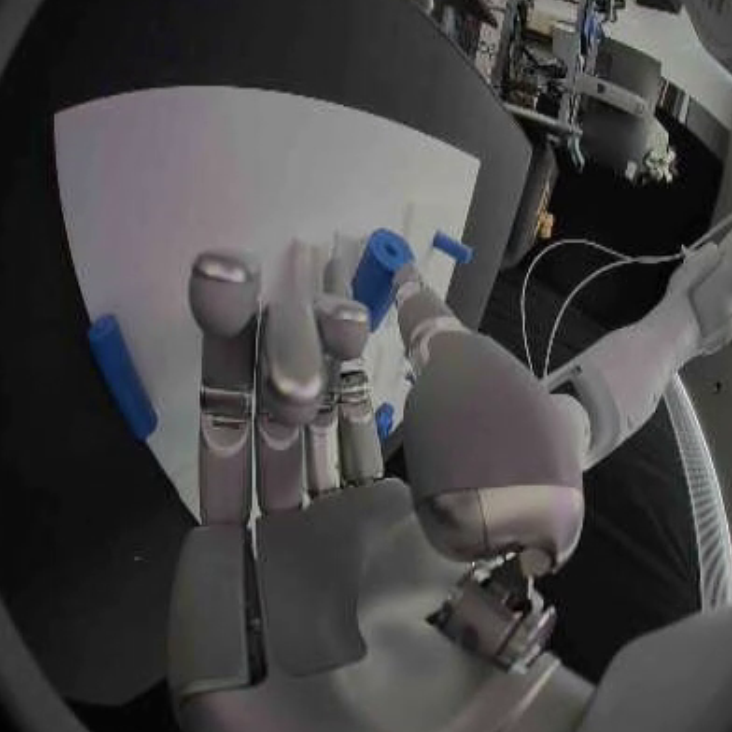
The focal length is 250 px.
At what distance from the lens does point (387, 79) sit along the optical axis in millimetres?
124

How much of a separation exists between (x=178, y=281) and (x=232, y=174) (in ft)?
0.16

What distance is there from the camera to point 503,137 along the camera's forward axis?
0.971ft

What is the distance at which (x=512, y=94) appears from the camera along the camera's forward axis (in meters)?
0.81

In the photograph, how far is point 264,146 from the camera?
98 millimetres

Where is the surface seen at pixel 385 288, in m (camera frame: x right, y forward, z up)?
(0.013, 0.167, 0.042)

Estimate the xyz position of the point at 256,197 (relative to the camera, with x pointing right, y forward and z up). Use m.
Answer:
(-0.057, 0.109, 0.067)

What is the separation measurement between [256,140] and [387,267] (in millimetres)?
98

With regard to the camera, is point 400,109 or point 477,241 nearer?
point 400,109

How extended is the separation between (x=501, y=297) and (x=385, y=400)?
200.1 cm

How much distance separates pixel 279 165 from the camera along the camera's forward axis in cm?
10.8

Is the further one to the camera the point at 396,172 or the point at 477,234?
the point at 477,234

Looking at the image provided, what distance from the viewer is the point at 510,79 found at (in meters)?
0.76

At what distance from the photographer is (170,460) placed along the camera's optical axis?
5.26 inches

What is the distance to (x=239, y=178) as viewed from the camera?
98 mm

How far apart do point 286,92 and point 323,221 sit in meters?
0.07

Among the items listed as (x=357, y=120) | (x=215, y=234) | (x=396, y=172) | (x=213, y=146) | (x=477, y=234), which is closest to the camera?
(x=213, y=146)

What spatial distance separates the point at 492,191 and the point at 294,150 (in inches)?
14.97

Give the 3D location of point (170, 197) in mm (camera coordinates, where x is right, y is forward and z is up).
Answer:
(-85, 78, 55)

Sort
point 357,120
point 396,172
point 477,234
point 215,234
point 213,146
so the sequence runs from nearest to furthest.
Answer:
point 213,146, point 215,234, point 357,120, point 396,172, point 477,234

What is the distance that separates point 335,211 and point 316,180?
0.94 inches

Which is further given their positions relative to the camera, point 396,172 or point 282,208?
point 396,172

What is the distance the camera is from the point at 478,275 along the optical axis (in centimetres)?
49.6
